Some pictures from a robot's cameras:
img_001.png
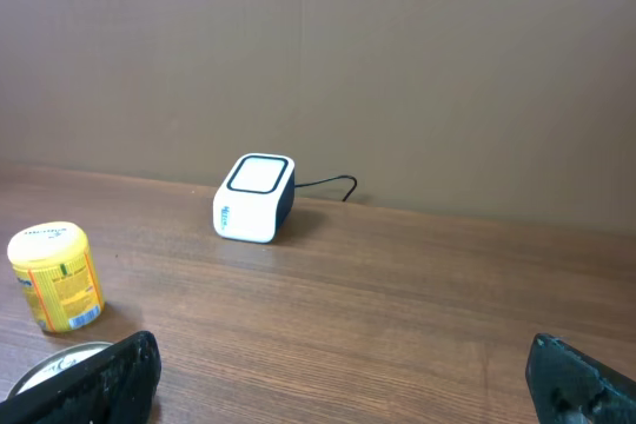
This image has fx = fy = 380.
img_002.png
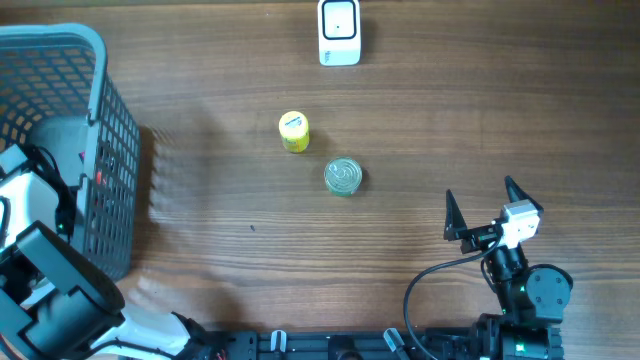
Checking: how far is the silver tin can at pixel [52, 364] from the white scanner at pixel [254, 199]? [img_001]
0.278 m
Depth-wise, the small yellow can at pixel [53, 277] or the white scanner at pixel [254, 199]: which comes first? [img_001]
the small yellow can
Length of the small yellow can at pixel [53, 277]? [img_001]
0.102 m
